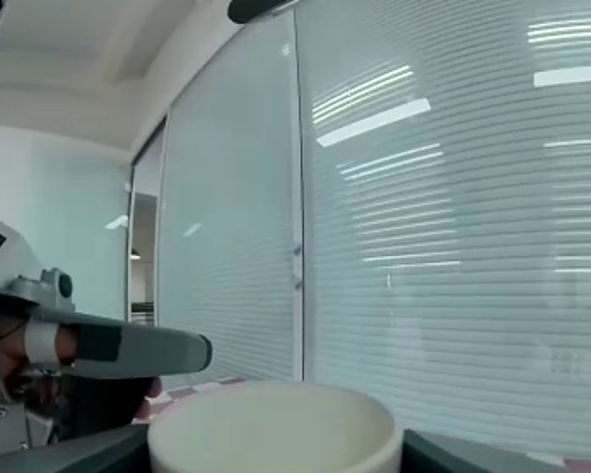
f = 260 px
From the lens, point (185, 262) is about forty-three inches away.
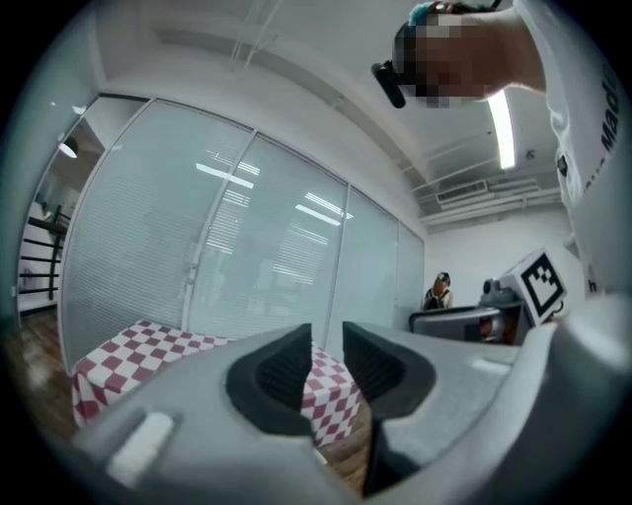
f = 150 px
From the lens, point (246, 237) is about thirty-eight inches away.
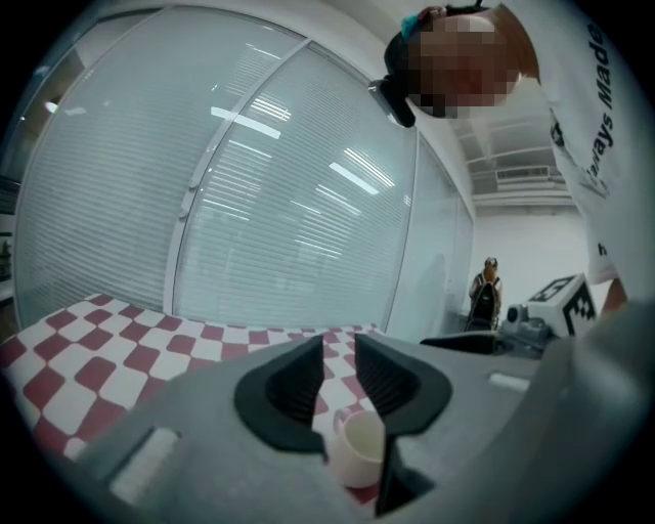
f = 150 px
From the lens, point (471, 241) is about seventy-nine inches away.
